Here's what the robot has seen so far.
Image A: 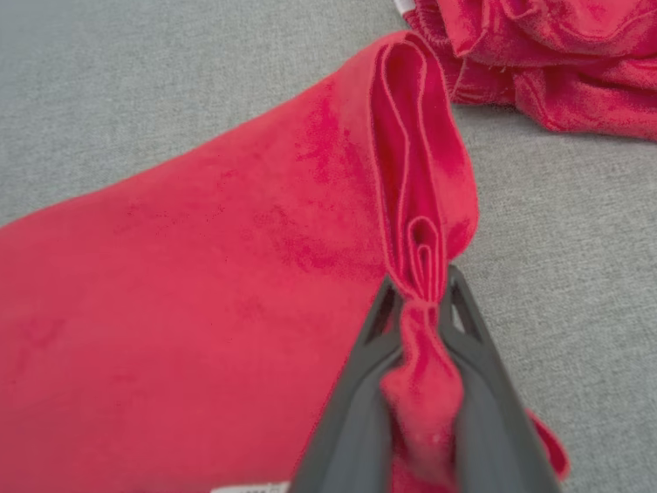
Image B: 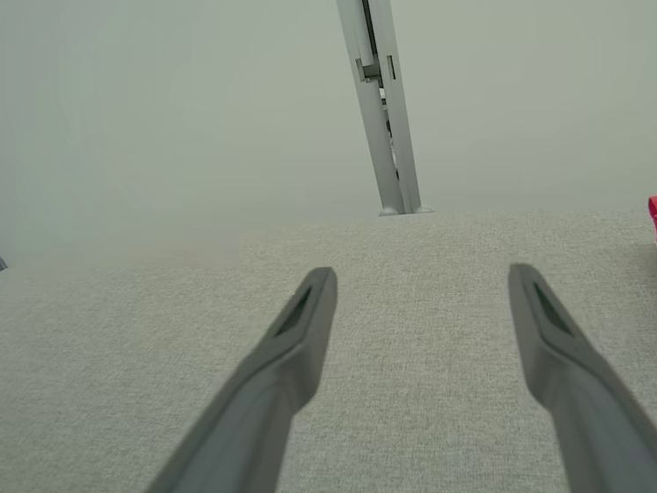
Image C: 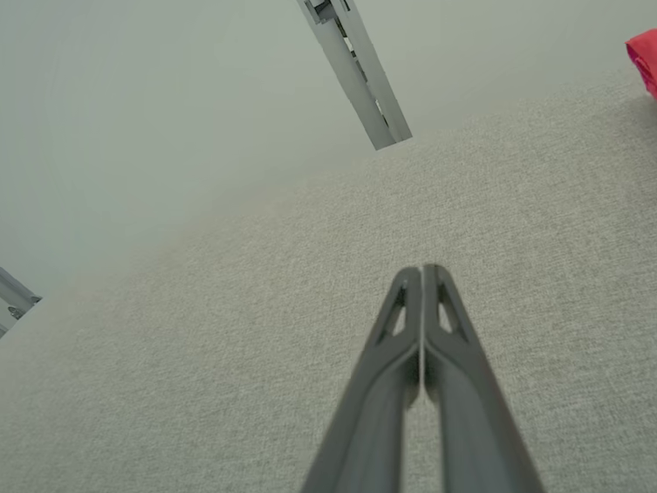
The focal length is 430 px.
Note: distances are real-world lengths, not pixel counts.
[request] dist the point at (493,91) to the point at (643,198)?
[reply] 0.525 m
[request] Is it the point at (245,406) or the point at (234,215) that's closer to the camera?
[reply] The point at (245,406)
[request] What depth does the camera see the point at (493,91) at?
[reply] 0.665 m
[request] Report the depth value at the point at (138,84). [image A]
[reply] 0.227 m
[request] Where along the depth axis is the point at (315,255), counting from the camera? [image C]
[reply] 0.328 m
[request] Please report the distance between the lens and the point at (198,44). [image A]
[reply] 0.233 m
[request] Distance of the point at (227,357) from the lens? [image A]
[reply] 0.145 m
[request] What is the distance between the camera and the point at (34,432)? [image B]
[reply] 0.310 m
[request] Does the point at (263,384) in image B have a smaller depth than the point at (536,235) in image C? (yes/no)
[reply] Yes
